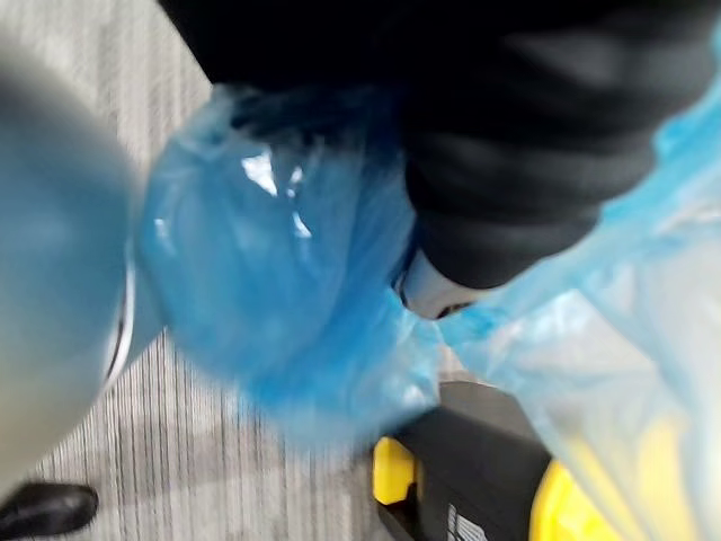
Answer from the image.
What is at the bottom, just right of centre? A black object with yellow parts
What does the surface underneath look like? It is a light grey surface with fine streaks or stripes.
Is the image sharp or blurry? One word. Blurry
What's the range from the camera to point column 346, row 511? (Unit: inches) About 26.1 in.
